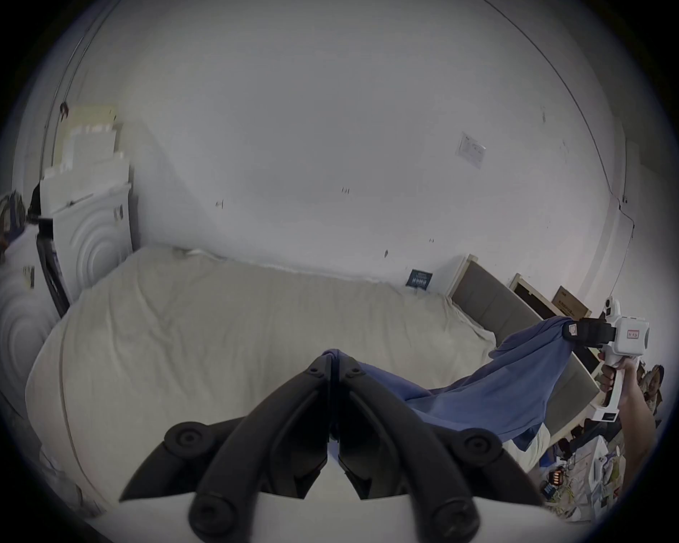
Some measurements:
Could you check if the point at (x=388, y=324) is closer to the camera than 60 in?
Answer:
Yes
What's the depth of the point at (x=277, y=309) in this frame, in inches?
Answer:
The camera's distance to the point at (x=277, y=309) comes out to 29.7 in.
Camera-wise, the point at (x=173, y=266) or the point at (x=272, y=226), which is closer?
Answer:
When the point at (x=173, y=266) and the point at (x=272, y=226) are compared by distance to the camera, the closer is the point at (x=173, y=266).
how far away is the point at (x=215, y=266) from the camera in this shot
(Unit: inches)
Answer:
The camera sees the point at (x=215, y=266) at a depth of 33.8 in.
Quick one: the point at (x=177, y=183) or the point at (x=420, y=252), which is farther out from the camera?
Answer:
Comparing the point at (x=420, y=252) with the point at (x=177, y=183), the object at greater depth is the point at (x=420, y=252).
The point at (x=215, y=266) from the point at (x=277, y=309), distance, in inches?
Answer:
As the crow flies, the point at (x=215, y=266) to the point at (x=277, y=309) is 16.0 in.
